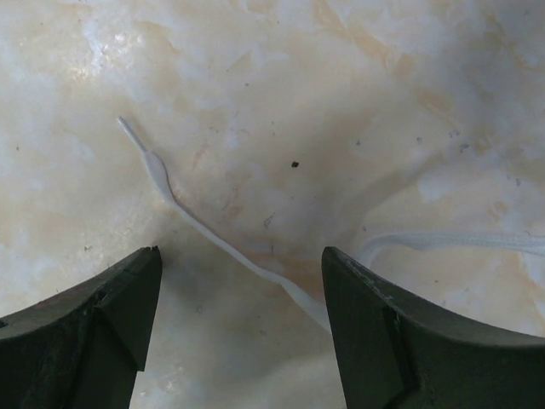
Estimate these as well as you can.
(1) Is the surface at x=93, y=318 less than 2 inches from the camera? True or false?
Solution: false
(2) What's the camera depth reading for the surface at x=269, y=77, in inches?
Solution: About 6.0 inches from the camera.
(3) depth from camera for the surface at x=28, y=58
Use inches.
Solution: Approximately 5.6 inches.
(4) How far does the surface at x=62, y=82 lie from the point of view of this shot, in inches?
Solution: The camera is 5.6 inches from the surface at x=62, y=82.
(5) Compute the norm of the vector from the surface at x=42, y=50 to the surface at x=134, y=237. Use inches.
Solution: About 3.3 inches, straight-line.
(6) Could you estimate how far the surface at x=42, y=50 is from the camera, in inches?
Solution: The camera is 5.6 inches from the surface at x=42, y=50.
